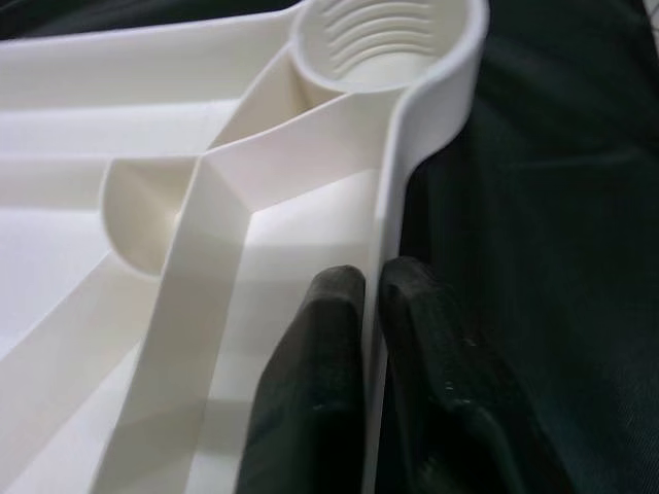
> I'm trying to figure out if point (419, 304) or point (597, 207) is closer to the camera. Which?
Point (419, 304).
> how far is point (649, 36) from point (625, 215) in real life
Give it in millimetres. Roughly is fine.
Roughly 74 millimetres.
> Checking: how far is point (597, 207) from point (362, 23)? Give it in millimetres. Roughly is fine.
Roughly 96 millimetres.
